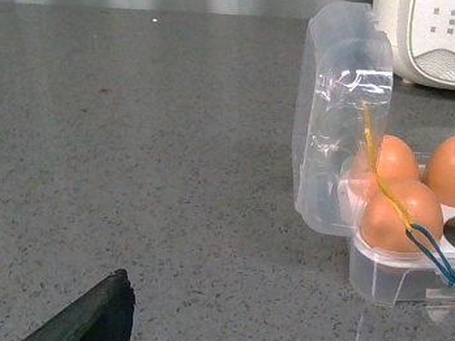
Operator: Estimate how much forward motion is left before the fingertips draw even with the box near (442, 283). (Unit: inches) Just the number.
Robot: 5
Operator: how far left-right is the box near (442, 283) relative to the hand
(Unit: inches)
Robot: right: 3
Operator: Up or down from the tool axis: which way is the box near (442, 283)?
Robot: down
